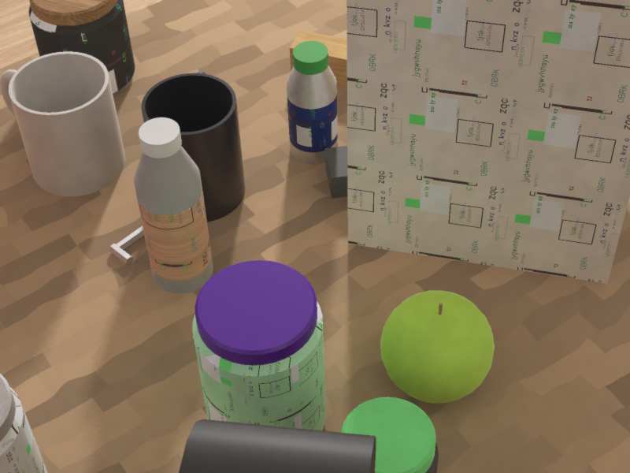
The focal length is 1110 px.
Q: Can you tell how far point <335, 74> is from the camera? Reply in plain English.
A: Around 107.2 cm.
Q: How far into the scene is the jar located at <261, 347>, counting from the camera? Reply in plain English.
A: Looks like 69.7 cm.
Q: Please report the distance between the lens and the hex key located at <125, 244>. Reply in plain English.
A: I'd estimate 93.4 cm.
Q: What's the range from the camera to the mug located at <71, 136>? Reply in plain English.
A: It's about 93.4 cm away.
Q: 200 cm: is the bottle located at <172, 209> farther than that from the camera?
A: No
